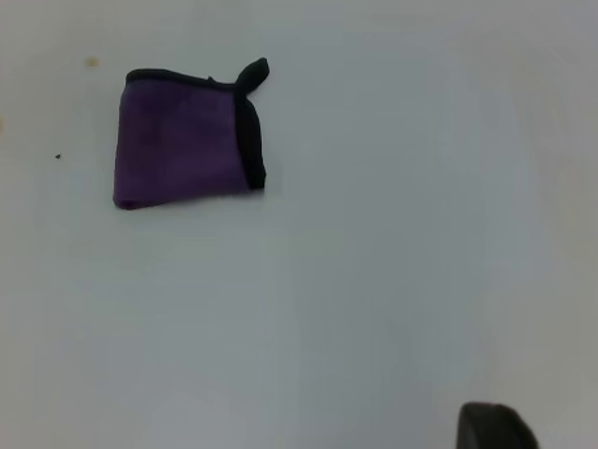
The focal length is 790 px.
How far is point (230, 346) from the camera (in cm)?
50.7
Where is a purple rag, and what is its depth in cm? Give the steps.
Pixel: (183, 140)
Edges: (118, 140), (259, 128)
Apparent size = √((259 − 118)² + (140 − 128)²) = 142 px
True size ≈ 10.3 cm
Depth = focal length × true size / apparent size = 790 × 10.3 / 142 = 57.3 cm
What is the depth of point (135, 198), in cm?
55.7
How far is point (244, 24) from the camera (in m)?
0.655
